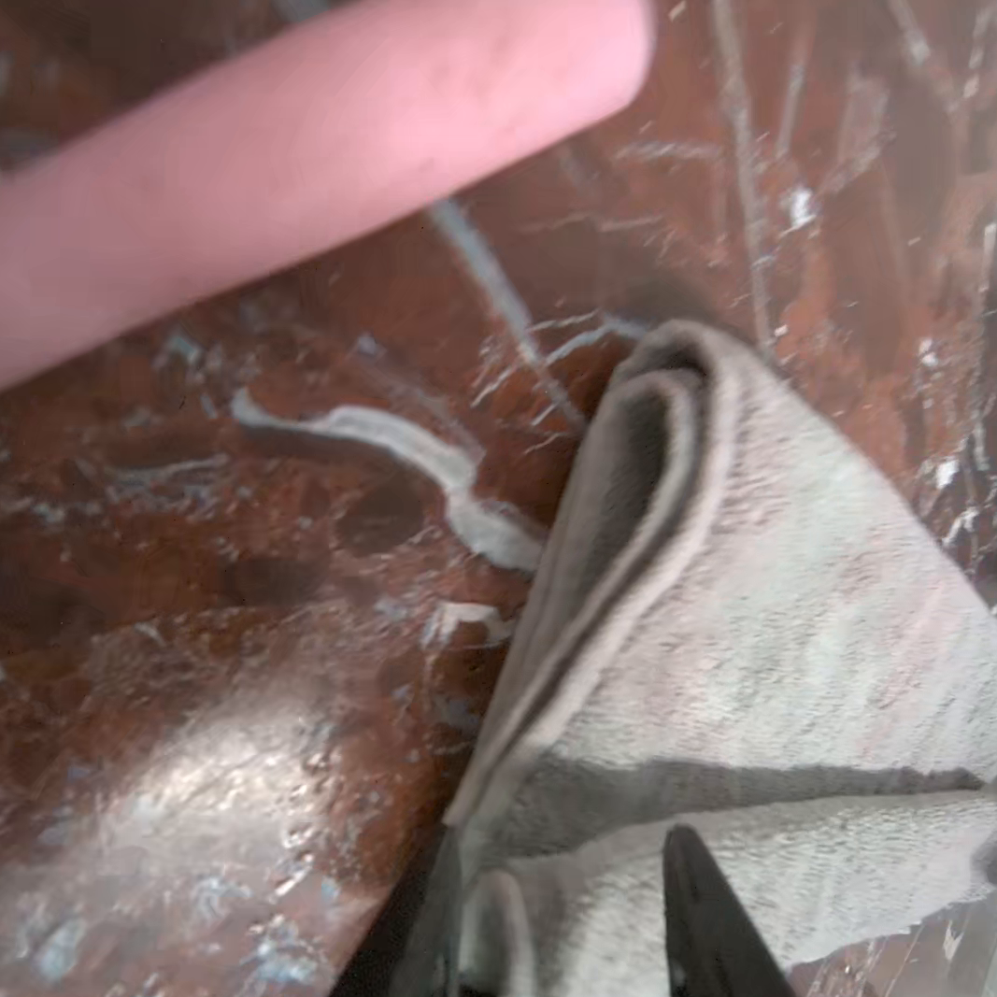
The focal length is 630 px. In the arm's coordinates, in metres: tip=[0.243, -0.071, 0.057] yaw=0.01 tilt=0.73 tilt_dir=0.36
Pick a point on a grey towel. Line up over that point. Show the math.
Grey towel: pixel (764, 677)
Going straight down, the gripper lands at: (404, 724)
Offset right in the image ≈ 0.095 m
Offset up in the image ≈ -0.013 m, after correcting for the viewing angle (in raw pixels, the point is above the landing spot)
Image right, in the arm's axes = (cos(yaw), sin(yaw)) = (cos(0.01), sin(0.01)) = (1.000, 0.010)
Image up, in the arm's axes = (-sin(yaw), cos(yaw)) = (-0.010, 1.000)
Move = offset right * image right + offset up * image up = 0.095 * (1.000, 0.010) + (-0.013) * (-0.010, 1.000) = (0.095, -0.012) m
Goal = tip + move = (0.243, -0.071) + (0.095, -0.012) = (0.338, -0.083) m
Distance to move = sqrt(0.095^2 + (-0.012)^2) = 0.096 m
Lined up before the move (within 0.02 m)? 0.096 >= 0.02, so no
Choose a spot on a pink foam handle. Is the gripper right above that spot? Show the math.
Pink foam handle: pixel (440, 78)
Going straight down, the gripper lands at: (404, 724)
Offset right in the image ≈ -0.004 m
Offset up in the image ≈ 0.103 m
Image right, in the arm's axes = (cos(yaw), sin(yaw)) = (cos(0.01), sin(0.01)) = (1.000, 0.010)
Image up, in the arm's axes = (-sin(yaw), cos(yaw)) = (-0.010, 1.000)
Move = offset right * image right + offset up * image up = -0.004 * (1.000, 0.010) + 0.103 * (-0.010, 1.000) = (-0.005, 0.103) m
Goal = tip + move = (0.243, -0.071) + (-0.005, 0.103) = (0.238, 0.032) m
Distance to move = sqrt((-0.005)^2 + 0.103^2) = 0.103 m
Lined up (within 0.02 m)? 0.103 >= 0.02, so no
